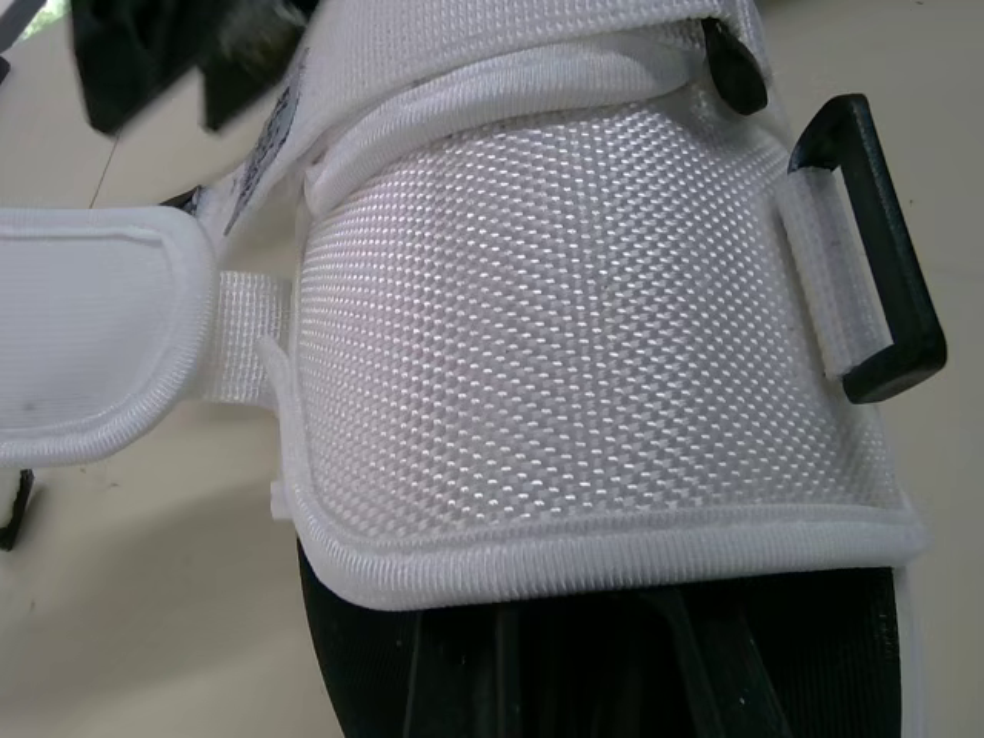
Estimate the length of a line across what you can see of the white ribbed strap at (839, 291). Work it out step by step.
Actual size ≈ 2.5 cm
Endpoints: (805, 167), (859, 361)
Apparent size = √((859 − 805)² + (361 − 167)²) = 201 px
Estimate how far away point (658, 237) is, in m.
0.070
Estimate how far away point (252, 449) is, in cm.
15.0
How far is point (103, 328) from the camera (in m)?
0.099
